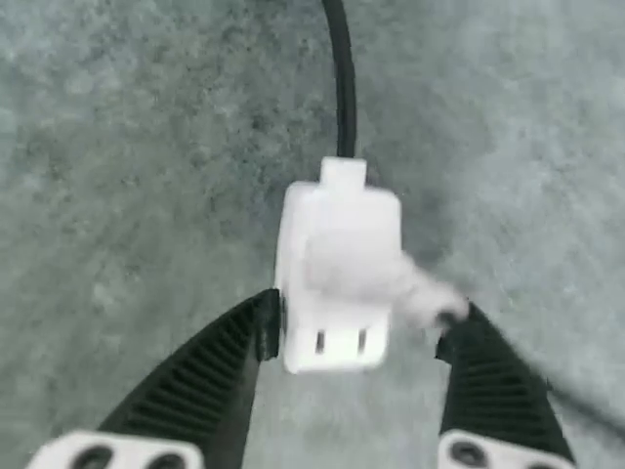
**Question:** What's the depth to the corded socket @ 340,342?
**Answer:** 0.112 m

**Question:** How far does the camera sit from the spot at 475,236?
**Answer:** 0.143 m

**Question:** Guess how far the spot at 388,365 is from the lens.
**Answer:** 0.152 m

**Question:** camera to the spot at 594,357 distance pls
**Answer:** 0.156 m

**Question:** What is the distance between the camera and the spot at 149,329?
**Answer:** 0.145 m

